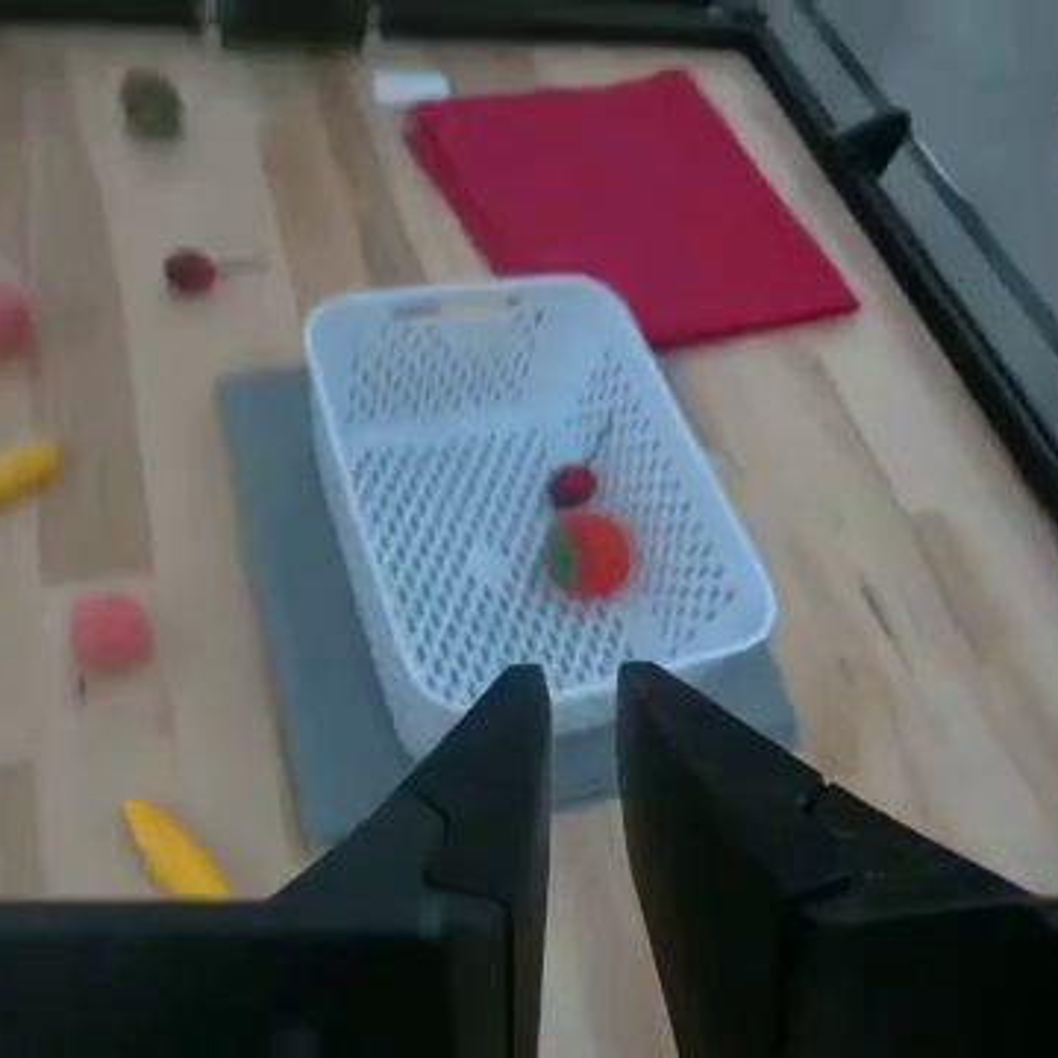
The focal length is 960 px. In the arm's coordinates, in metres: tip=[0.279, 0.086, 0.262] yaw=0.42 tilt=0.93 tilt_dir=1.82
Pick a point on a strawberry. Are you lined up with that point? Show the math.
Strawberry: at (583, 551)
Where the gripper would land if lowered straight down: (352, 986)
Error right in the picture: about 0.087 m
Error up in the picture: about 0.175 m
Picture right, in the arm's axes = (cos(yaw), sin(yaw)) = (cos(0.42), sin(0.42)) = (0.913, 0.408)
Picture up, in the arm's axes = (-sin(yaw), cos(yaw)) = (-0.408, 0.913)
Move = error right * picture right + error up * picture up = 0.087 * (0.913, 0.408) + 0.175 * (-0.408, 0.913) = (0.008, 0.195) m
Goal = tip + move = (0.279, 0.086) + (0.008, 0.195) = (0.287, 0.281) m
Distance to move = sqrt(0.008^2 + 0.195^2) = 0.195 m
Lined up (within 0.02 m)? 0.195 >= 0.02, so no
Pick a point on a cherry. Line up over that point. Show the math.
Cherry: at (571, 483)
Where the gripper would land if lowered straight down: (352, 986)
Error right in the picture: about 0.087 m
Error up in the picture: about 0.223 m
Picture right, in the arm's axes = (cos(yaw), sin(yaw)) = (cos(0.42), sin(0.42)) = (0.913, 0.408)
Picture up, in the arm's axes = (-sin(yaw), cos(yaw)) = (-0.408, 0.913)
Move = error right * picture right + error up * picture up = 0.087 * (0.913, 0.408) + 0.223 * (-0.408, 0.913) = (-0.012, 0.239) m
Goal = tip + move = (0.279, 0.086) + (-0.012, 0.239) = (0.267, 0.325) m
Distance to move = sqrt((-0.012)^2 + 0.239^2) = 0.239 m
Lined up before moving (within 0.02 m)? 0.239 >= 0.02, so no
